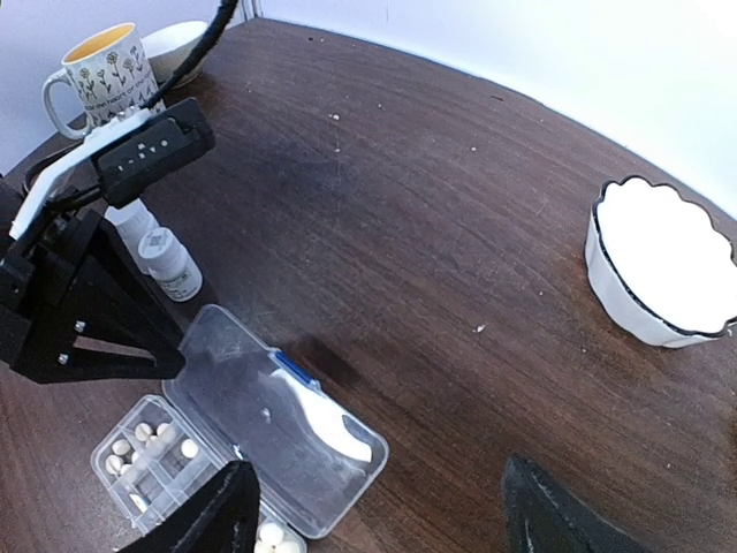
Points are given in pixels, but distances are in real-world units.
Estimate the distance that separates pixel (699,330) and pixel (50,342).
=> Roughly 355 mm in a straight line.
Depth reading at pixel (479,316)?
=> It's about 243 mm away.
Find the distance between pixel (252,325) and the camera.
=> That's 242 mm.
How far does pixel (50,342) lie from the point of view of this shot?
=> Its depth is about 127 mm.
Distance of pixel (605,446) from camera < 86 mm? (yes/no)
=> No.
Give me the direct distance from pixel (605,446) to pixel (479,316).
=> roughly 117 mm
How far back from the lens is pixel (618,449)?
=> Pixel (618,449) sits about 188 mm away.
Pixel (252,325) is how far from pixel (618,449)?
=> Around 244 mm.
